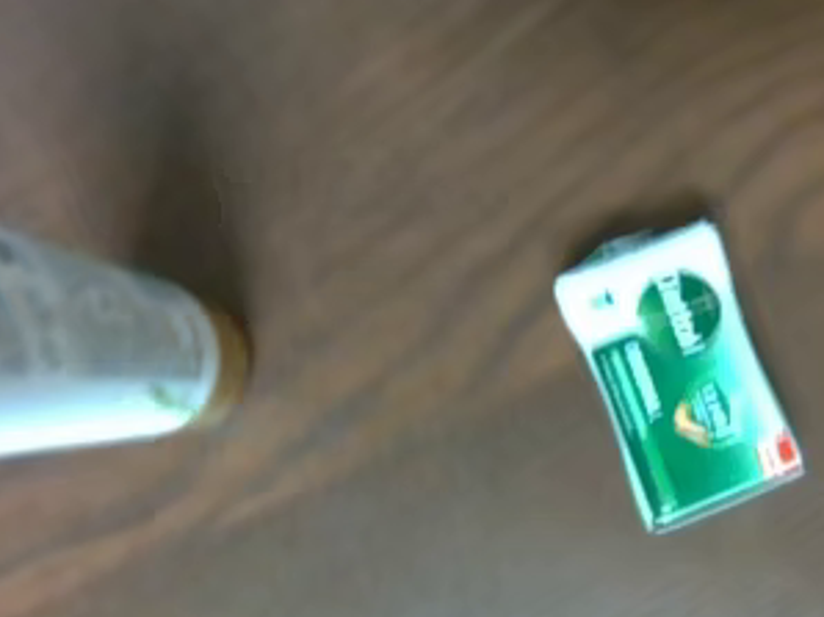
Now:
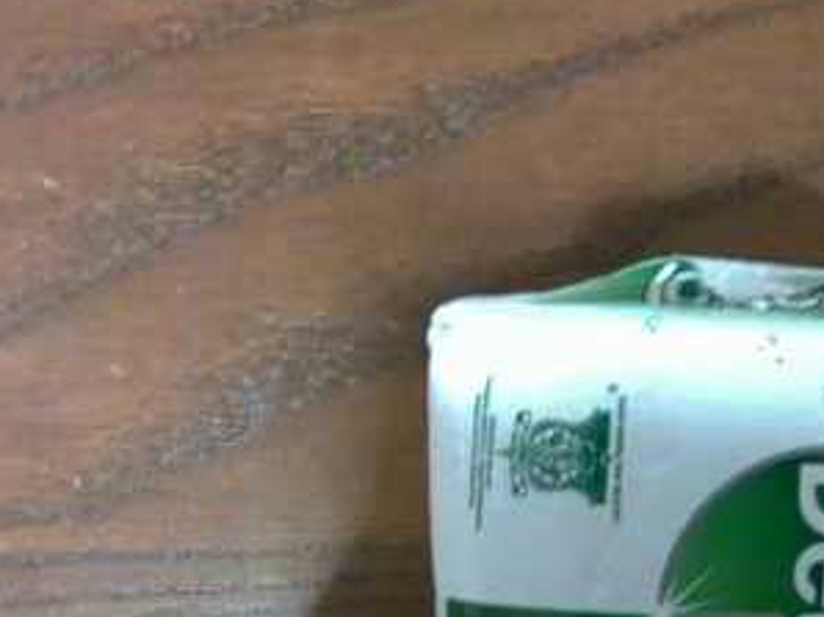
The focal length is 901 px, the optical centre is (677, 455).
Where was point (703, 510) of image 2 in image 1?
[639, 299]
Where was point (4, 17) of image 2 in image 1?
[377, 265]
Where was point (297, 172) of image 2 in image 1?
[482, 272]
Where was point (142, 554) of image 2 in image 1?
[484, 405]
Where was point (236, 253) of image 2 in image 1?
[474, 303]
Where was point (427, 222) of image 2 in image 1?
[526, 270]
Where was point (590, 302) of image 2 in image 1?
[590, 263]
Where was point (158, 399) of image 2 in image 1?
[470, 356]
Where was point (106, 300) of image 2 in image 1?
[442, 334]
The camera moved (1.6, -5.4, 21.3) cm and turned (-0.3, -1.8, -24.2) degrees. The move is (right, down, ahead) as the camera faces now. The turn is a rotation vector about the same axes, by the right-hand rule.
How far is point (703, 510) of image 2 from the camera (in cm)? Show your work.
In image 1: (639, 299)
Lens distortion: small
With the camera's turn undone = (639, 299) rotated by (0.3, 1.8, 24.2) degrees = (735, 298)
Disparity in y = 298 − 510 = -212 px
Pixels from centre = 298 − 455 = -157 px
Depth = (focal length × move down − pixels from centre × move ahead) ÷ disparity = (901 × (-5.4) − (-157) × 21.3) ÷ (-212) = (-4865.4 − (-3344.1)) ÷ (-212) = -1521.3 ÷ (-212) = 7.2 cm
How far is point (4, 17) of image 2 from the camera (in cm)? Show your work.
In image 1: (377, 265)
Lens distortion: too large to triangulate
Depth by eye ≈ 9.6 cm
